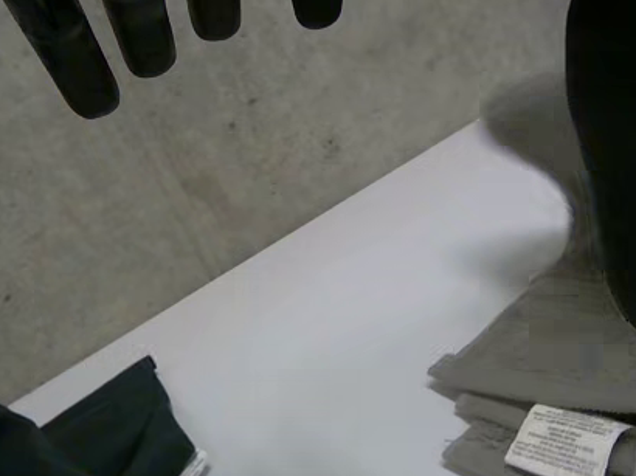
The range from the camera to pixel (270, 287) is 25.1in.
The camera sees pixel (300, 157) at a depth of 32.0in.
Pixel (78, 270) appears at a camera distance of 26.4in.
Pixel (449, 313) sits 16.8in from the camera.
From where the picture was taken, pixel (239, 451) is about 14.9in away.
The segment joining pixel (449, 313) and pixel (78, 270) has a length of 17.0in.
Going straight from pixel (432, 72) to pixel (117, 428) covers 26.9in.
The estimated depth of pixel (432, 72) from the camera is 35.7in.
